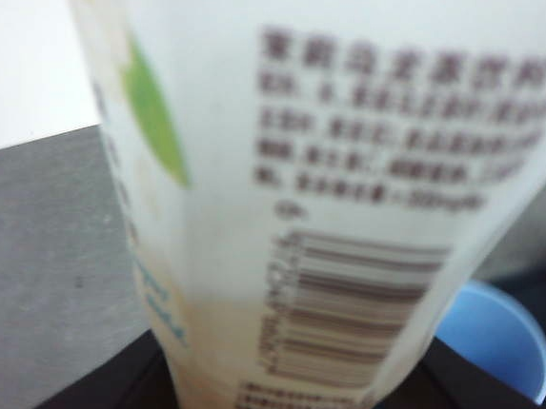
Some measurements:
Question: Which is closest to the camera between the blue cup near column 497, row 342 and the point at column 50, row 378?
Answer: The blue cup near column 497, row 342.

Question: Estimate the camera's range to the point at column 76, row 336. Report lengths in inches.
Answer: About 15.3 inches.

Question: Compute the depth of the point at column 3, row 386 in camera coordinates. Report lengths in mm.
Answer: About 360 millimetres.

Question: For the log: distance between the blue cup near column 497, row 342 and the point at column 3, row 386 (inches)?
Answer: About 14.9 inches.

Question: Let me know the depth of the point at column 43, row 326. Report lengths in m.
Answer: About 0.397 metres.

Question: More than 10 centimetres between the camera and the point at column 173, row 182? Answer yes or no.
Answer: No.

